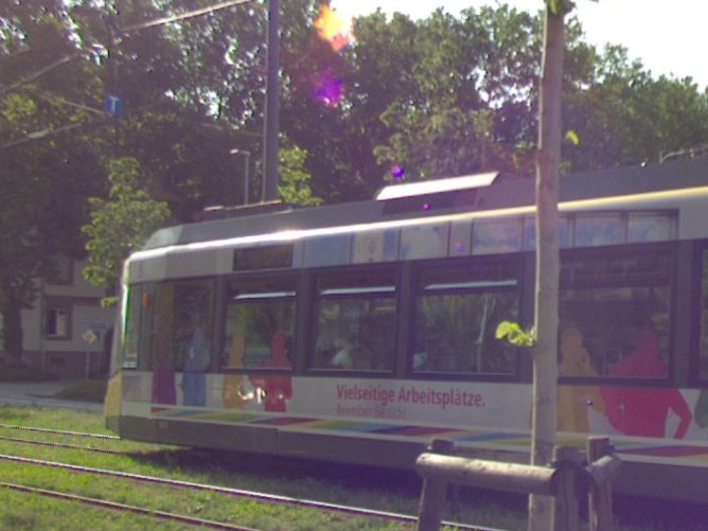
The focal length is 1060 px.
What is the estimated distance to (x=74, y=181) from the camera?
187 ft

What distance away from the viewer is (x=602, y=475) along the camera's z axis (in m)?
9.39

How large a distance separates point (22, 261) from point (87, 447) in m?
37.4

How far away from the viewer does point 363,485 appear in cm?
1273

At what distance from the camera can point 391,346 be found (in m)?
11.9

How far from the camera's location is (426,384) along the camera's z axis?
11252 millimetres

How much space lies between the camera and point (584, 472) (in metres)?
9.52

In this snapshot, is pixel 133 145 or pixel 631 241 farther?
pixel 133 145

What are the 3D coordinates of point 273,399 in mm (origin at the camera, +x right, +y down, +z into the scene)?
(-939, 1603, 13223)

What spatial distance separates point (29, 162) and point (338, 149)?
16.7m

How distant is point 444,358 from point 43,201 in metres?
42.7

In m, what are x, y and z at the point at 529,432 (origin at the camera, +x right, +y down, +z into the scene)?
(1.72, 1.59, 10.11)

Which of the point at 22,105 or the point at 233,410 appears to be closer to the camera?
the point at 233,410

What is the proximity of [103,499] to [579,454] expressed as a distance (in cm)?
532

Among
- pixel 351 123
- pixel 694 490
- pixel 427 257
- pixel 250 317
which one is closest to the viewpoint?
pixel 694 490

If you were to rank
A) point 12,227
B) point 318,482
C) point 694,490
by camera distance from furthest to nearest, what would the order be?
point 12,227, point 318,482, point 694,490

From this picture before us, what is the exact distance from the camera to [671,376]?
896 cm

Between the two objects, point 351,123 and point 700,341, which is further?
point 351,123

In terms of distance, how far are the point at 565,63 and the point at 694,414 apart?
6.13m

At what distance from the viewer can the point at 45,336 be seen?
2242 inches

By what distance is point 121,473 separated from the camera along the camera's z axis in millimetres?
14626

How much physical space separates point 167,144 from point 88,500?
46316 mm

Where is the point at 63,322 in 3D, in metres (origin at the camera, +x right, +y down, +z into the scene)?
(-16.74, 3.36, 65.58)
